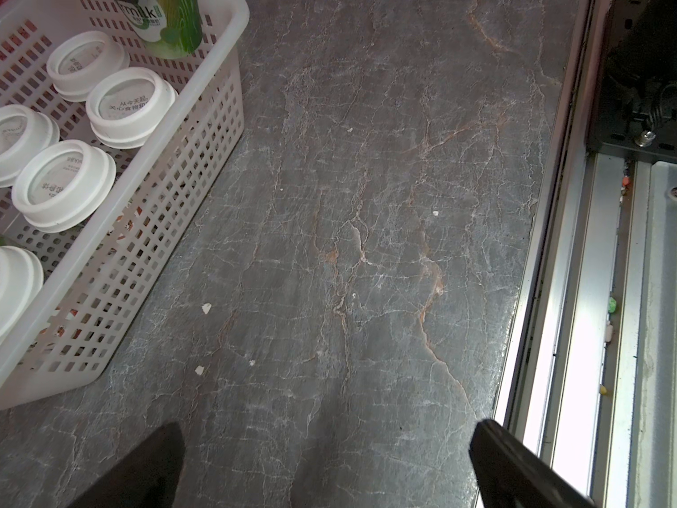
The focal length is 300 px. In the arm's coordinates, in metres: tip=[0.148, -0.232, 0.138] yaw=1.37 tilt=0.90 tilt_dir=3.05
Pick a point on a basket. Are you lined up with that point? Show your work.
Basket: pixel (103, 263)
Spot straight below the gripper: (352, 422)
Offset right in the picture ~ -0.156 m
Offset up in the picture ~ 0.090 m
Picture right, in the arm's axes = (cos(yaw), sin(yaw)) = (cos(1.37), sin(1.37)) = (0.199, 0.980)
Picture up, in the arm's axes = (-sin(yaw), cos(yaw)) = (-0.980, 0.199)
Move = offset right * picture right + offset up * picture up = -0.156 * (0.199, 0.980) + 0.090 * (-0.980, 0.199) = (-0.119, -0.135) m
Target = tip + move = (0.148, -0.232) + (-0.119, -0.135) = (0.029, -0.367) m
Length of the move = sqrt((-0.119)**2 + (-0.135)**2) = 0.180 m
Lined up (within 0.02 m)? 0.180 >= 0.02, so no
